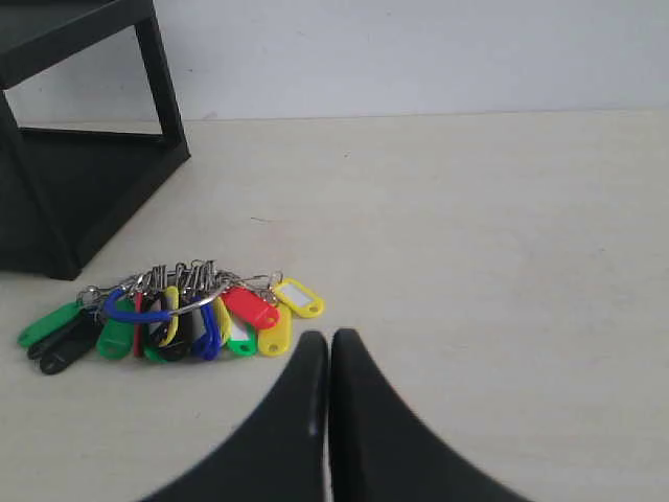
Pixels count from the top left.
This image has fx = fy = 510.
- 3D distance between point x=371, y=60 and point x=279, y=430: 60.2 cm.
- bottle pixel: Bottle not visible.
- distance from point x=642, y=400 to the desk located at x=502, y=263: 13.8 cm.
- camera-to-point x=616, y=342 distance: 34.4 cm.
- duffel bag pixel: Not in the image.
